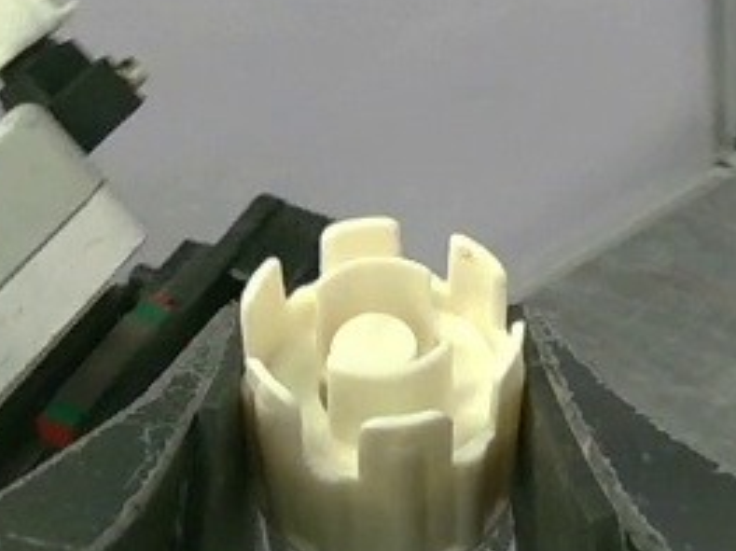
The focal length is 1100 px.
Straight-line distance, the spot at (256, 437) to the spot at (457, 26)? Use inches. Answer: About 28.4in apart.
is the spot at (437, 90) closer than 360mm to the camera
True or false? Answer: False.
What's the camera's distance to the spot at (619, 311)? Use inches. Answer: Maybe 33.1in.
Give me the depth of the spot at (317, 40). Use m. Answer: It's roughly 0.753m from the lens.
